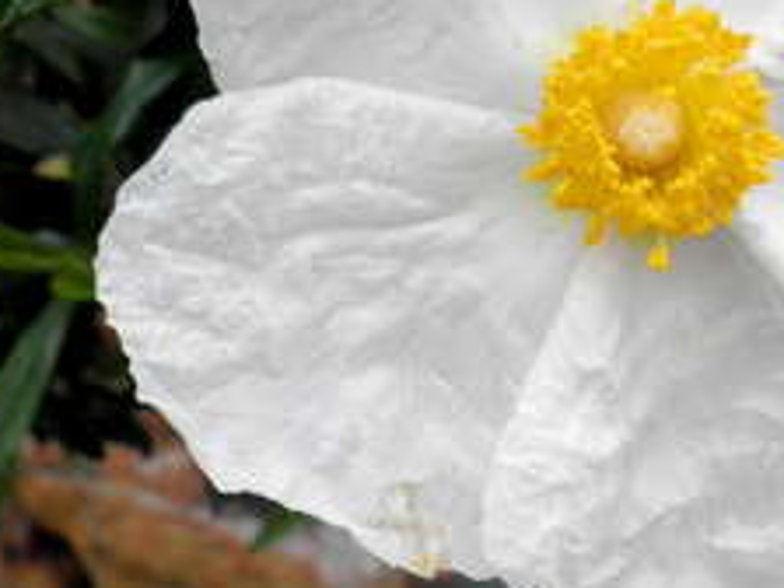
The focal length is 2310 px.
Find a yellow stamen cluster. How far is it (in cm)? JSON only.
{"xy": [652, 127], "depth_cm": 17.6}
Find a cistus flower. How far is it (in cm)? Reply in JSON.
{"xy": [624, 113], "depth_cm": 17.8}
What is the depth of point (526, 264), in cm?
18.0
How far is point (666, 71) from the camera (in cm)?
17.7
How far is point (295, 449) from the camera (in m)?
0.169
